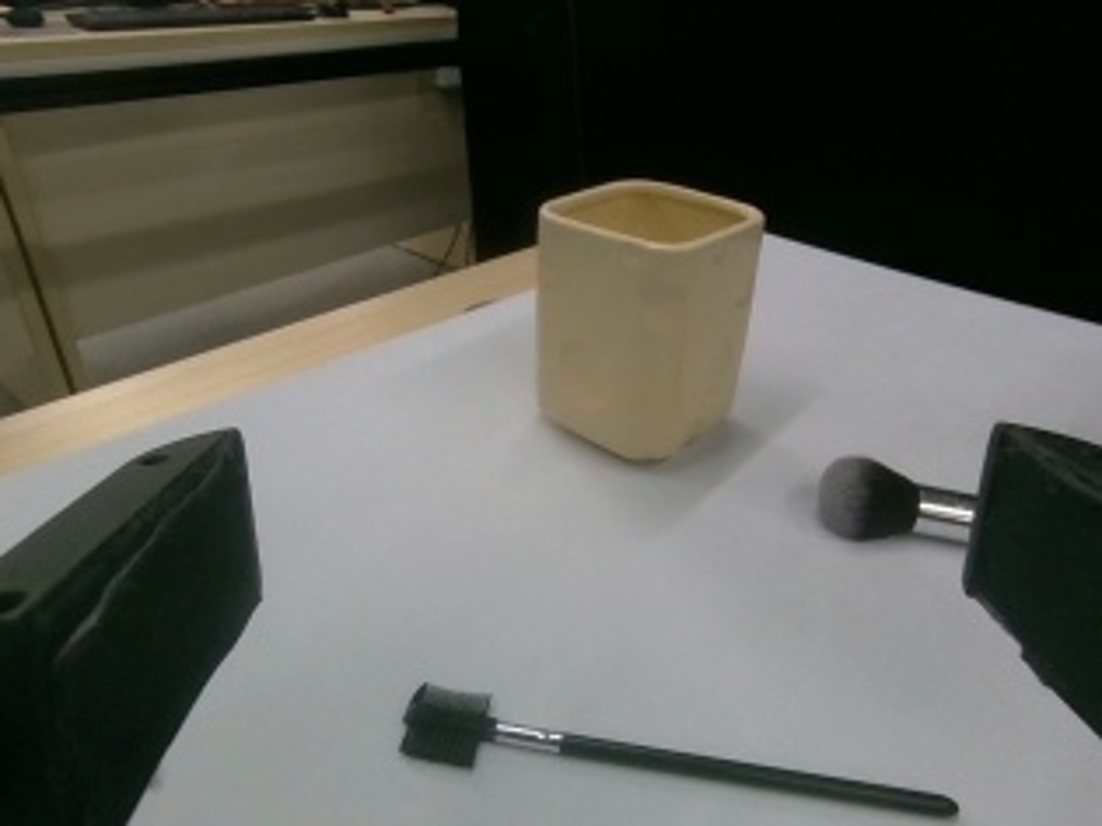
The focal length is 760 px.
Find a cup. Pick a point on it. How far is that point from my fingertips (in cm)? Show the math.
Where the fingertips would meet: at (601, 457), depth: about 11.4 cm
Cup: at (624, 372), depth: about 32.8 cm
Forward = object depth - fingertip depth = 32.8 - 11.4 = 21.4 cm
Right of the fingertips: about 2.8 cm
Down from the fingertips: about -2.2 cm
Straight-line distance = sqrt(forward^2 + right^2 + down^2) = sqrt(21.4^2 + 2.8^2 + (-2.2)^2) = 21.7 cm
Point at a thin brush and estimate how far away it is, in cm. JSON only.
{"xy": [449, 722], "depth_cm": 23.5}
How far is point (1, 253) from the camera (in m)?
1.230
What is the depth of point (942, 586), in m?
0.292
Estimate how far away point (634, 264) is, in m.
0.302
